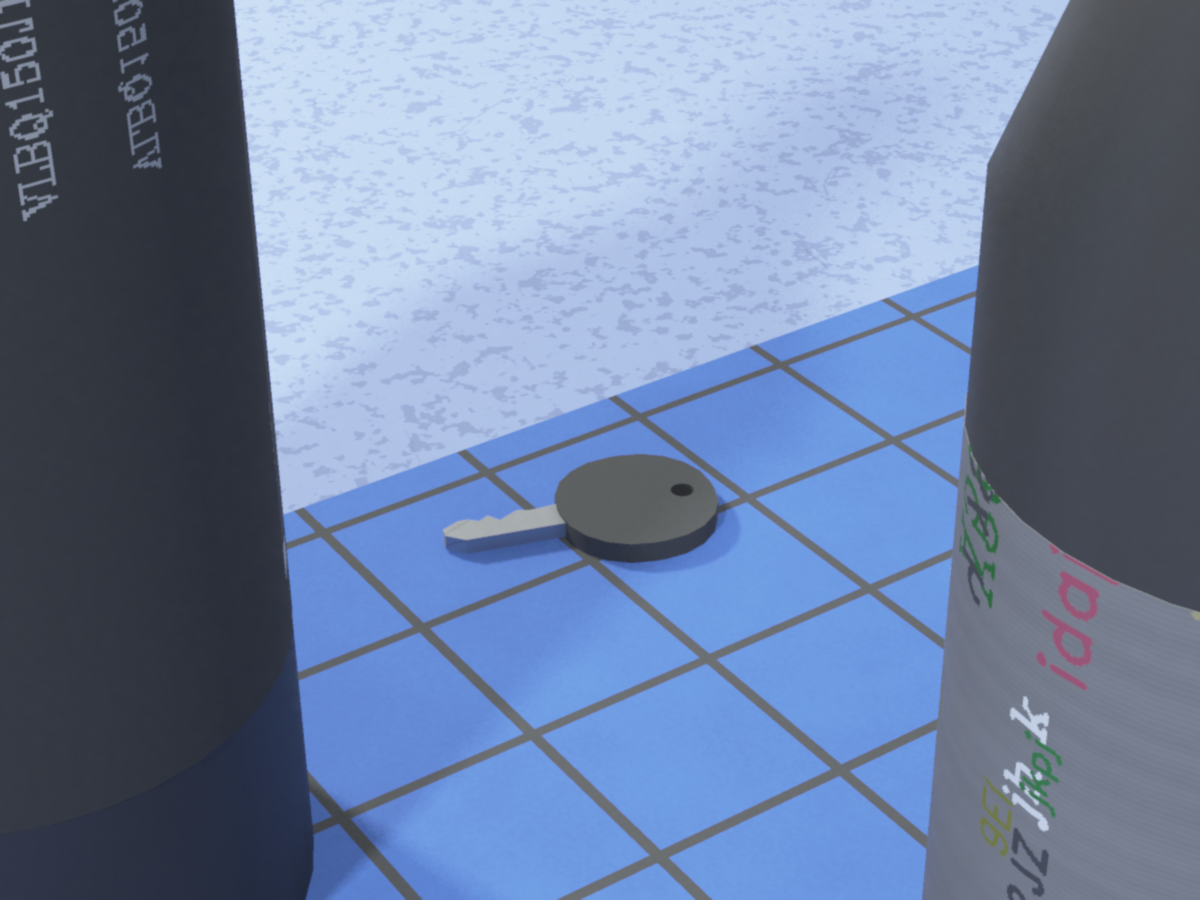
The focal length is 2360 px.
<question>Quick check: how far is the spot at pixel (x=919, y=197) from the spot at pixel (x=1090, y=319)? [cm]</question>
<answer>Looks like 33.3 centimeters.</answer>
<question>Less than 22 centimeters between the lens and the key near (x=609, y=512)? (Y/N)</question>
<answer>N</answer>
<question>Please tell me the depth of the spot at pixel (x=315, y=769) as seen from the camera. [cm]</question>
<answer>The camera is 34.8 centimeters from the spot at pixel (x=315, y=769).</answer>
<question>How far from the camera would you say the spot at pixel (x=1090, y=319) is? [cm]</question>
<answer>Its depth is about 18.1 centimeters.</answer>
